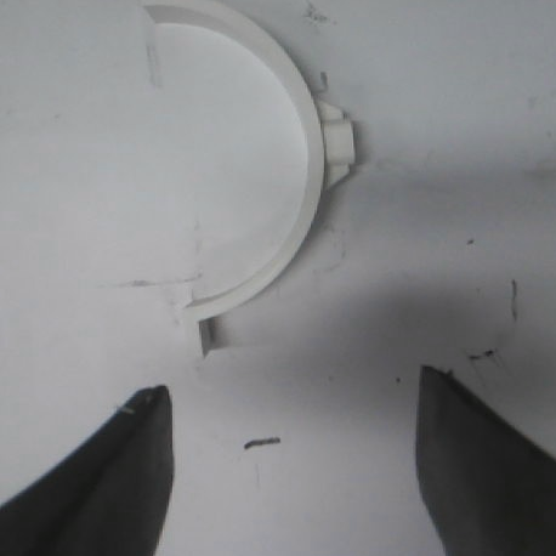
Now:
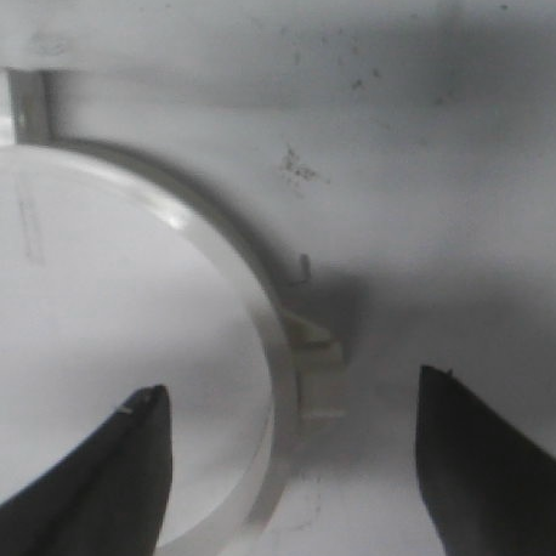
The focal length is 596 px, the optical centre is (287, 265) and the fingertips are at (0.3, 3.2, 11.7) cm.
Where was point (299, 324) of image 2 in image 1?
[324, 108]
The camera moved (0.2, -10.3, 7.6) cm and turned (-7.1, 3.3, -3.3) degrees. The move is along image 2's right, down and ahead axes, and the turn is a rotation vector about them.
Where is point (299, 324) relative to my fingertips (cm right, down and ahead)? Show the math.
Match in image 1: (324, 108)
Lens distortion: small
Corrected for the turn = (324, 108) rotated by (7.1, -3.3, 3.3) degrees = (302, 28)
Shift in y = 28 - 324 = -296 px
Pixels from centre = 28 - 265 = -237 px
Depth = (focal length · move down - pixels from centre · move ahead) / shift = (596 · (-10.3) - (-237) · 7.6) / (-296) = (-6138.8 - (-1801.2)) / (-296) = -4337.6 / (-296) = 14.7 cm
Right of the camera = (x - centre x) · depth / focal length = (299 - 287) · 14.7 / 596 = 0.3 cm
Down from the camera = (y - centre y) · depth / focal length = (324 - 265) · 14.7 / 596 = 1.5 cm
Offset = (right, down, depth) - fingertips = (0.3, 1.5, 14.7) - (0.3, 3.2, 11.7) = (0.0, -1.7, 3.0) cm
Would closing now pinch that exact spot? no
